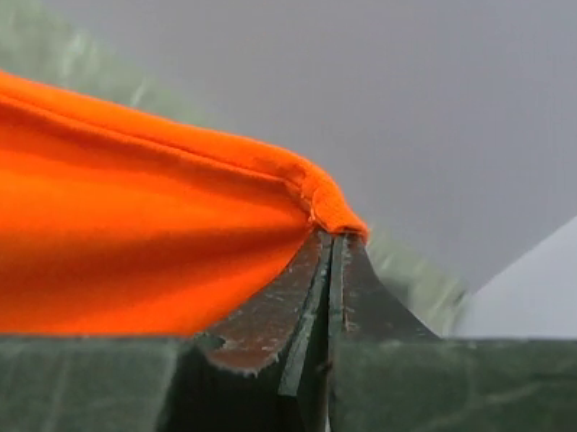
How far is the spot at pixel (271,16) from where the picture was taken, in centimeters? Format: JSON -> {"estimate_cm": 72.5}
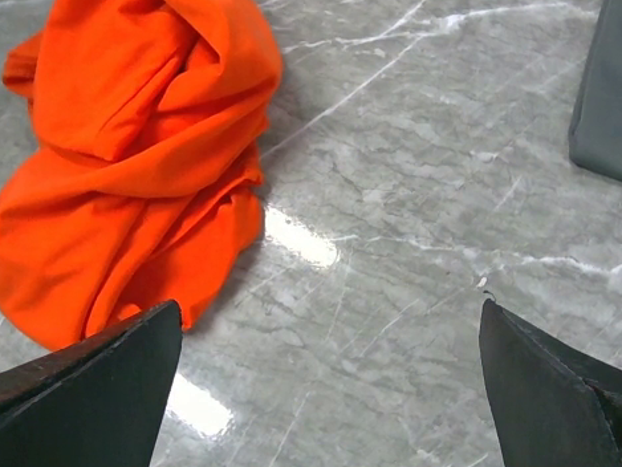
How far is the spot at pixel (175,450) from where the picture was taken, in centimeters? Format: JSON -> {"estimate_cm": 31.7}
